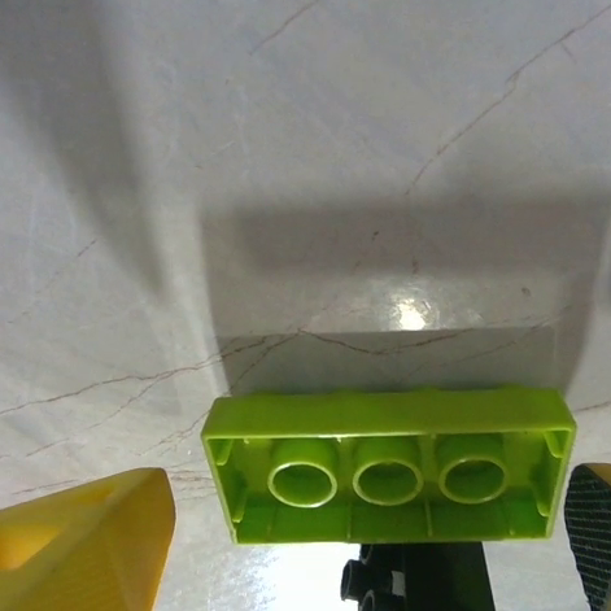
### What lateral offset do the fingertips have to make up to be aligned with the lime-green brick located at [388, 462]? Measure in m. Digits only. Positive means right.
0.003

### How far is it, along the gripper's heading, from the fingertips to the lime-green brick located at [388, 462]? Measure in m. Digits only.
0.006

